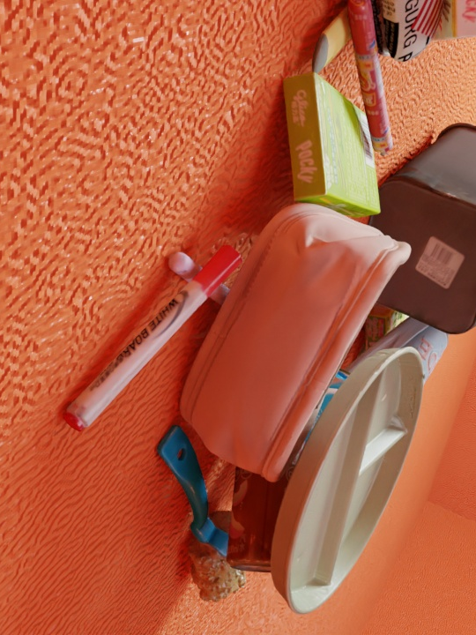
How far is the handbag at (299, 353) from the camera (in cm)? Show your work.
Edges: (350, 218), (210, 453)
Physical size parallel to the image plane: about 21.6 cm
Apparent size = sqrt((350 - 210)^2 + (453 - 218)^2) = 274 px
Focal length: about 810 px
Depth = focal length * physical size / apparent size = 810 * 21.6 / 274 = 63.9 cm
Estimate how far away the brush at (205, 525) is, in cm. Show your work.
Edges: (165, 434), (227, 596)
Physical size parallel to the image plane: about 14.6 cm
Apparent size = sqrt((227 - 165)^2 + (596 - 434)^2) = 173 px
Depth = focal length * physical size / apparent size = 810 * 14.6 / 173 = 68.4 cm
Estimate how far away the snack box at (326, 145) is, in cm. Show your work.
Edges: (320, 75), (334, 210)
Physical size parallel to the image plane: about 10.3 cm
Apparent size = sqrt((334 - 320)^2 + (210 - 75)^2) = 136 px
Depth = focal length * physical size / apparent size = 810 * 10.3 / 136 = 61.3 cm
